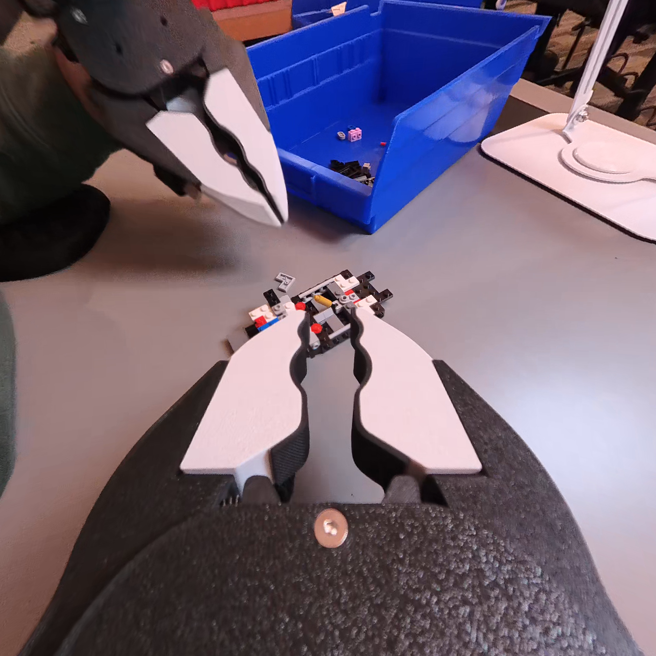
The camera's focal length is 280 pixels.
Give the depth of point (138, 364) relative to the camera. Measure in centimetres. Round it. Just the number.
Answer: 21
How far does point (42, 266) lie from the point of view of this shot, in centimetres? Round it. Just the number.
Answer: 27
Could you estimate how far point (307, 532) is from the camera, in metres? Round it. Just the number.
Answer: 0.05
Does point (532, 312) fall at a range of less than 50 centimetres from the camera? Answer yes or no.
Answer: Yes
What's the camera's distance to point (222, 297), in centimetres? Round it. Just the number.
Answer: 25
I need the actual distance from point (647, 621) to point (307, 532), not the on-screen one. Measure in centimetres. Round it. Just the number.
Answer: 19
